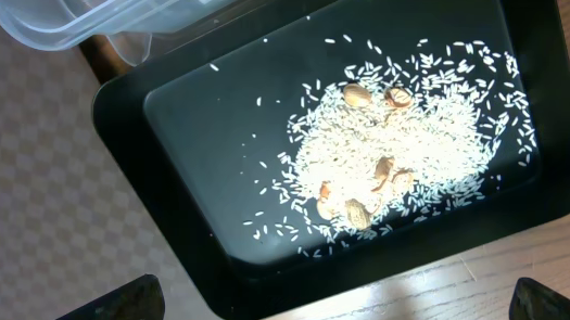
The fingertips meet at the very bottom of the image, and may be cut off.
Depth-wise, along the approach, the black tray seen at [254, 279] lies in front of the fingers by 16 centimeters.
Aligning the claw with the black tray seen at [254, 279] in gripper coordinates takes 6 centimeters left and 13 centimeters down.
